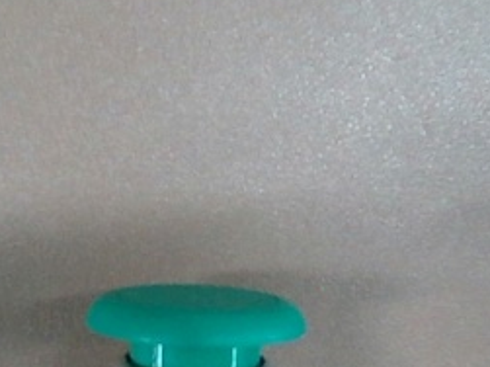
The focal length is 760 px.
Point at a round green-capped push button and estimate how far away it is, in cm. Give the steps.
Location: (196, 334)
Edge pixels: (89, 328), (294, 339)
Apparent size = sqrt((294 - 89)**2 + (339 - 328)**2) = 205 px
Real size ~ 3.5 cm
Distance = focal length * real size / apparent size = 760 * 3.5 / 205 = 13.0 cm
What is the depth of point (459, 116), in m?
0.162
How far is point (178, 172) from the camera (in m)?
0.162
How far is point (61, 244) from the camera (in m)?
0.164
